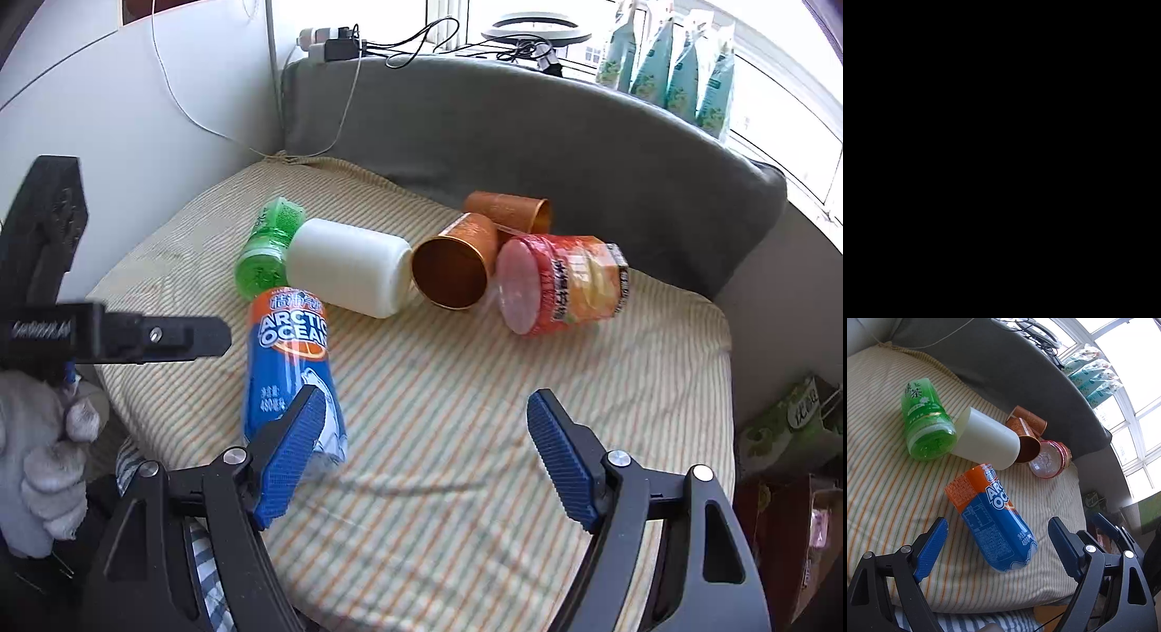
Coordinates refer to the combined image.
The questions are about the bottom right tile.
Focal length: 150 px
**what's the real distance the white cup at [986, 438] to point [1063, 522]**
0.273 metres

**Estimate, in the real 3D scene, the distance from point [1073, 541] to the green cup at [924, 422].**
0.174 metres

**What's the distance to the white cup at [986, 438] from the camera position?**
0.189 metres

**If you measured from the camera, how much farther would point [984, 562] be than the green cup at [924, 422]?**
0.031 metres

**What is the depth value of point [1029, 495]?**
0.291 metres

